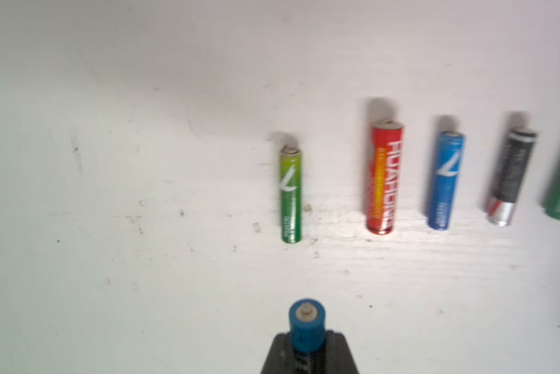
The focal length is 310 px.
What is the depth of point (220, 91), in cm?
13.2
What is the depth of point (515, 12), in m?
0.122
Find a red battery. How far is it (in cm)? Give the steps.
Pixel: (385, 129)
Opposite edges: (380, 234), (387, 119)
Size in the image = sqrt((387 - 380)**2 + (234 - 119)**2) = 115 px
Actual size ~ 4.8 cm
Depth = focal length * actual size / size in the image = 310 * 4.8 / 115 = 12.9 cm
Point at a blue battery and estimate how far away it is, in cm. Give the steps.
Pixel: (451, 142)
Opposite edges: (438, 229), (452, 131)
Size in the image = sqrt((452 - 438)**2 + (229 - 131)**2) = 99 px
Actual size ~ 4.3 cm
Depth = focal length * actual size / size in the image = 310 * 4.3 / 99 = 13.5 cm
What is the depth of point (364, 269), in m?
0.167
